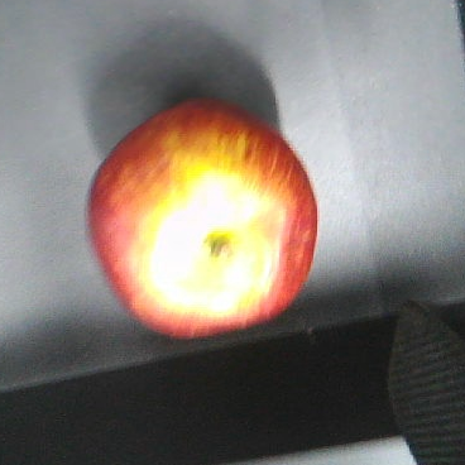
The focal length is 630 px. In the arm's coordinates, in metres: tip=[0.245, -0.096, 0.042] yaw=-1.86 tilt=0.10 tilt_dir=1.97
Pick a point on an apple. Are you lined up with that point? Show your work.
Apple: at (205, 216)
Going straight down, the gripper lands at: (181, 215)
Error right in the image ≈ 0.006 m
Error up in the image ≈ 0.000 m
Image right, in the arm's axes = (cos(yaw), sin(yaw)) = (cos(-1.86), sin(-1.86)) = (-0.285, -0.958)
Image up, in the arm's axes = (-sin(yaw), cos(yaw)) = (0.958, -0.285)
Move = error right × image right + error up × image up = 0.006 × (-0.285, -0.958) + 0.000 × (0.958, -0.285) = (-0.002, -0.006) m
Target = tip + move = (0.245, -0.096) + (-0.002, -0.006) = (0.243, -0.102) m
Distance to move = √((-0.002)² + (-0.006)²) = 0.006 m
Lined up (within 0.02 m)? 0.006 < 0.02, so yes
